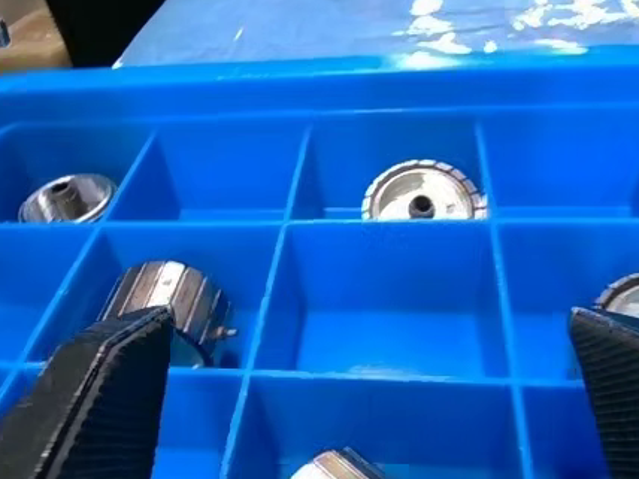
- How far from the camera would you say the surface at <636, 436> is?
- 8.1 cm
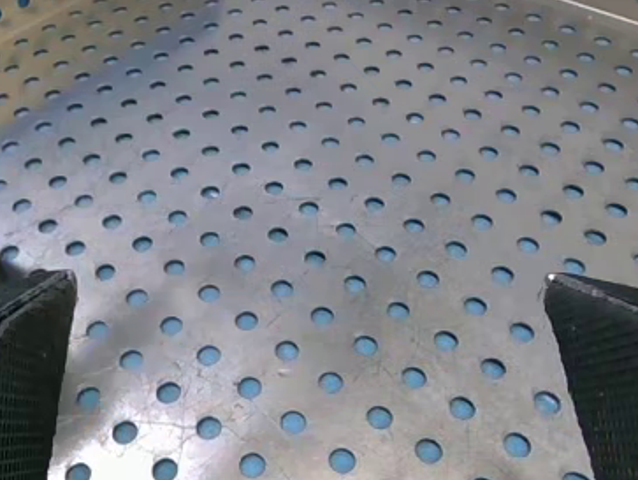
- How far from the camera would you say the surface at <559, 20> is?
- 30.7 cm
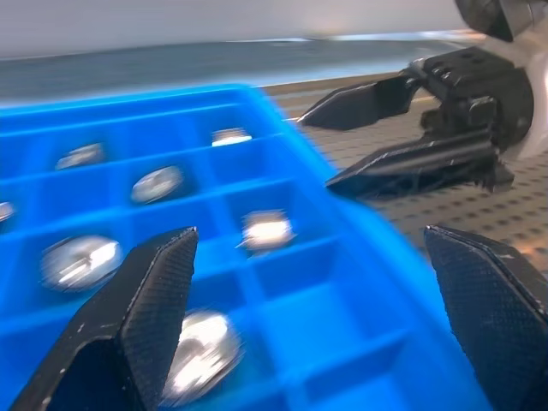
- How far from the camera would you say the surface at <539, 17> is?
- 14.6 cm
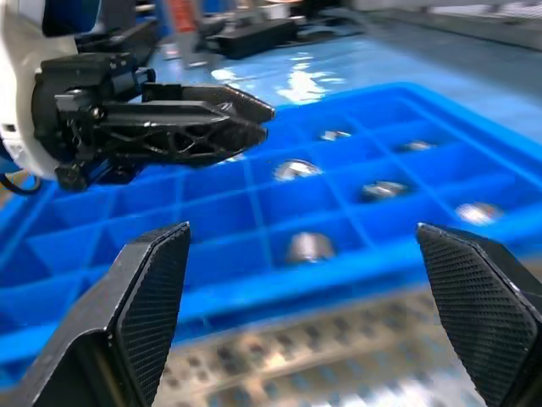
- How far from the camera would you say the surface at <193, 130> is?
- 14.7 cm
